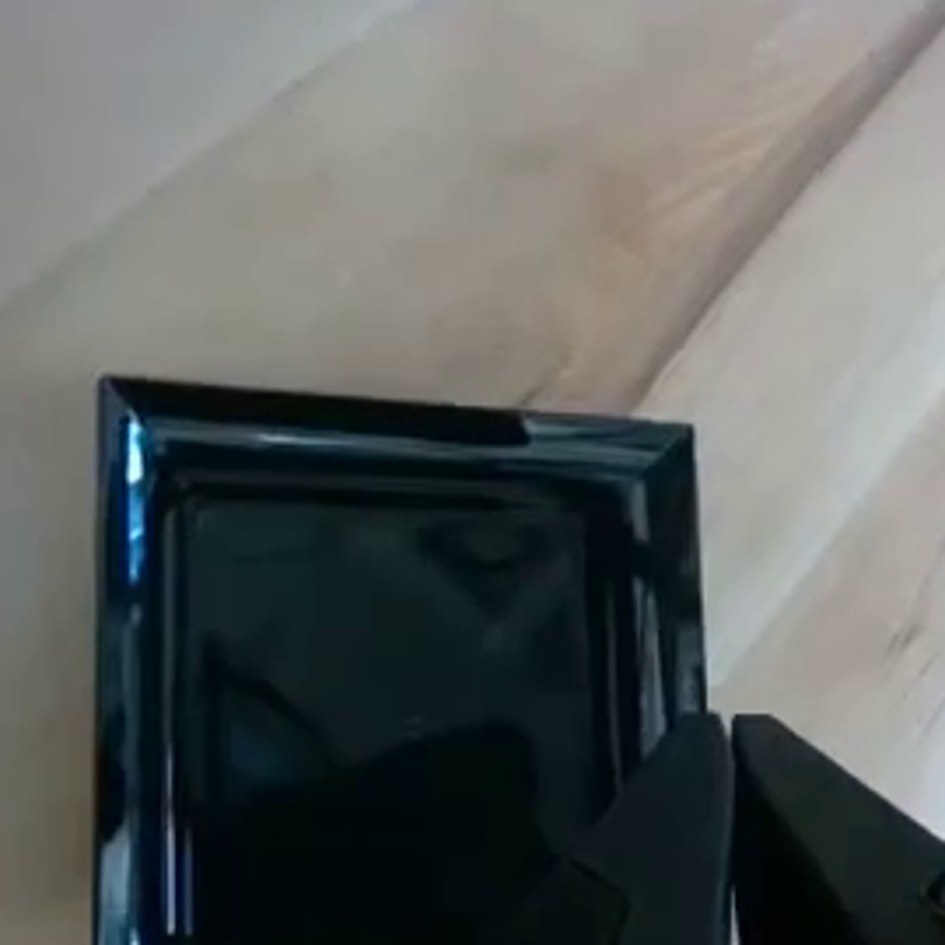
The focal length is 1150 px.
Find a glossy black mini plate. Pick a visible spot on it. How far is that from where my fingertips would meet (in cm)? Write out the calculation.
Where the fingertips would meet: at (756, 782), depth ≈ 10.9 cm
Glossy black mini plate: at (407, 638), depth ≈ 12.1 cm
Ahead = object depth - fingertip depth = 12.1 - 10.9 = 1.2 cm
Right of the fingertips ≈ -3.6 cm
Down from the fingertips ≈ -1.3 cm
Total distance = √(ahead² + right² + down²) = √(1.2² + (-3.6)² + (-1.3)²) = 4.0 cm
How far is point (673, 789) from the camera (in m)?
0.087
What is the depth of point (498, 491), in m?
0.124
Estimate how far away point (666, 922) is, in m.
0.067
